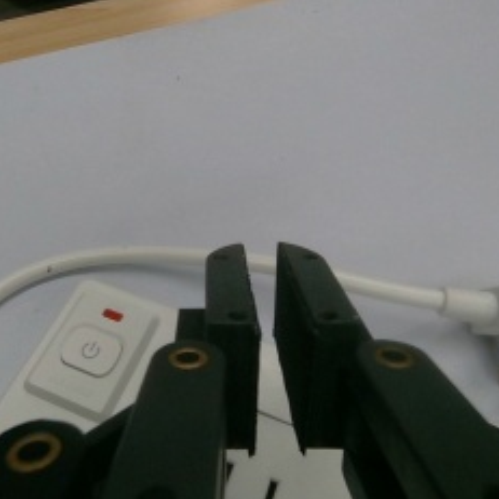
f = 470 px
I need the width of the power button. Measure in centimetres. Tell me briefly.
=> Side to side, the width of the power button is about 1.7 cm.
